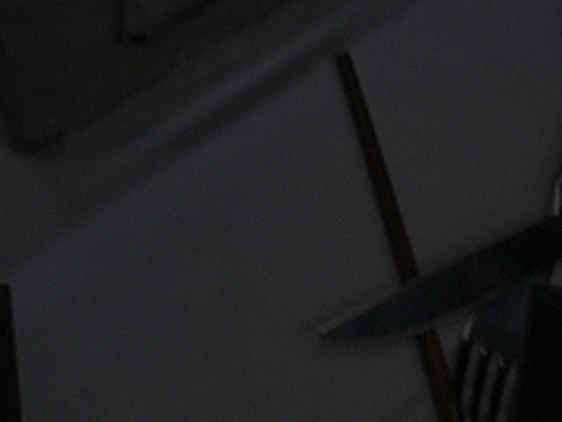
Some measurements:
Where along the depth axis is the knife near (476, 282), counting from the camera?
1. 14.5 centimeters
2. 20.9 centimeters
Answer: 2. 20.9 centimeters
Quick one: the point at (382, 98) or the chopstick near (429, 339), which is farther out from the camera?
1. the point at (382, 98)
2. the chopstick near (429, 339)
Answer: 1. the point at (382, 98)
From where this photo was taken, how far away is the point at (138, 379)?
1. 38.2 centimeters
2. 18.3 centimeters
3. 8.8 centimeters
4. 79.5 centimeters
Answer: 2. 18.3 centimeters
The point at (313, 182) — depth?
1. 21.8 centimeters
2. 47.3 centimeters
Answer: 1. 21.8 centimeters
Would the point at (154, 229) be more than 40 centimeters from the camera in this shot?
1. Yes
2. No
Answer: 2. No
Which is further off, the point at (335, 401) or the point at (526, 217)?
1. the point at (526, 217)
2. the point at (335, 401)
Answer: 1. the point at (526, 217)
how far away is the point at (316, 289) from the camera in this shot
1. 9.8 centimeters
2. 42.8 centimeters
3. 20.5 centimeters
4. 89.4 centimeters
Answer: 3. 20.5 centimeters
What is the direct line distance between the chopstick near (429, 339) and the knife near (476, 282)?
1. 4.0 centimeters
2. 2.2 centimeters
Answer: 2. 2.2 centimeters
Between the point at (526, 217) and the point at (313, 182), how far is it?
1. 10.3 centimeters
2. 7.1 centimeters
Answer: 2. 7.1 centimeters
